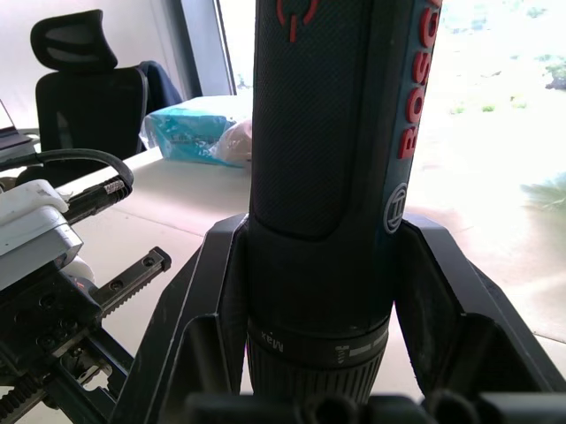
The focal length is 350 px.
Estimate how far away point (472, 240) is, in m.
0.322
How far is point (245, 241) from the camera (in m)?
0.082
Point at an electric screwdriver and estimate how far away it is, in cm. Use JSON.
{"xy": [345, 64], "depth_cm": 5.8}
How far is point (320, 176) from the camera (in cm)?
6.5
